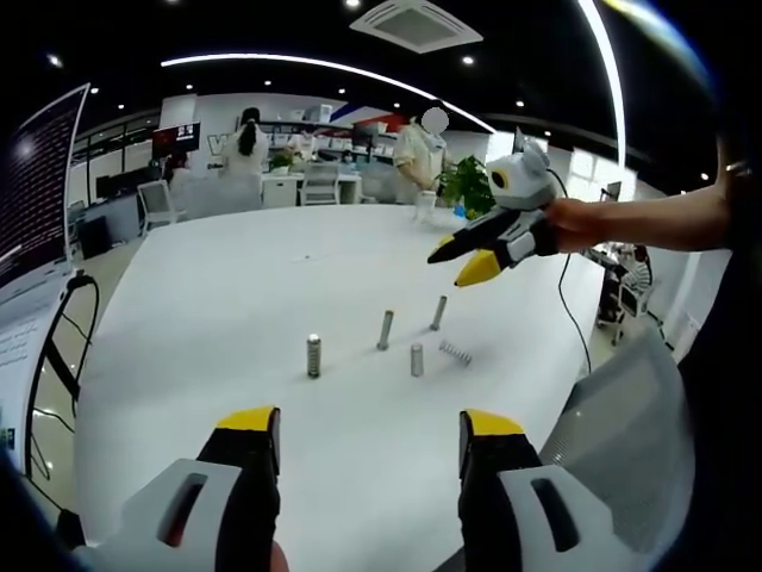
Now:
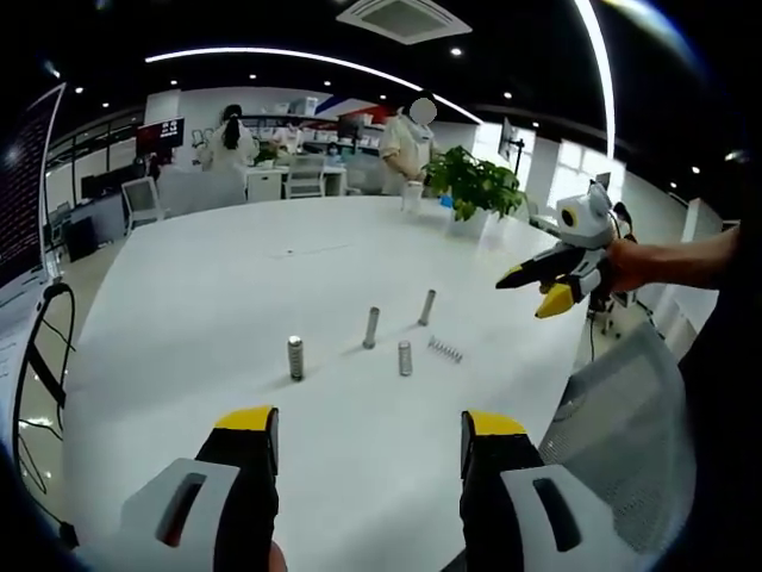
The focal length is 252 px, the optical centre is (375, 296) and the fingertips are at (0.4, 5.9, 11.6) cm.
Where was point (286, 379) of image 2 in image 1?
[302, 376]
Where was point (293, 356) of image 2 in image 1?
[311, 354]
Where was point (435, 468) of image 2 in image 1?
[438, 470]
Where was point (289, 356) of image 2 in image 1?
[308, 354]
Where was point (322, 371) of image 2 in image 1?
[337, 370]
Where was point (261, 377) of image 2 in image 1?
[277, 373]
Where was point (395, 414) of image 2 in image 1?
[406, 412]
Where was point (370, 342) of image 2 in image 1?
[384, 344]
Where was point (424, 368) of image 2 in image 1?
[435, 370]
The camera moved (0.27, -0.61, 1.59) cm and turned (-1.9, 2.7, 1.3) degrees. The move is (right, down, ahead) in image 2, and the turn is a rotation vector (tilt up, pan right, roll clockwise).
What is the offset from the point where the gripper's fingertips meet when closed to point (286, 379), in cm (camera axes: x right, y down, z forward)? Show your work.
Same point in image 1: (302, 376)
Lens distortion: small
With the camera's turn undone = (302, 376) rotated by (1.9, -2.7, -1.3) degrees = (292, 370)
Disparity in y = 370 - 379 = -9 px, too small to triangulate
Estimated depth ≈ 26.3 cm
Right of the camera ≈ -10.1 cm
Down from the camera ≈ 9.4 cm
Offset = (right, down, depth) - fingertips = (-10.1, 9.4, 26.3) - (0.4, 5.9, 11.6) = (-10.5, 3.5, 14.7) cm
Between the fingers? no
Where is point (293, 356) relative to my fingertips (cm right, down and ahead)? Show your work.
Same point in image 1: (311, 354)
Lens distortion: small
With the camera's turn undone = (311, 354) rotated by (1.9, -2.7, -1.3) degrees = (300, 348)
Disparity in y = 348 - 356 = -8 px, too small to triangulate
Estimated depth ≈ 24.3 cm
Right of the camera ≈ -8.4 cm
Down from the camera ≈ 6.1 cm
Offset = (right, down, depth) - fingertips = (-8.4, 6.1, 24.3) - (0.4, 5.9, 11.6) = (-8.8, 0.2, 12.7) cm
Between the fingers? no
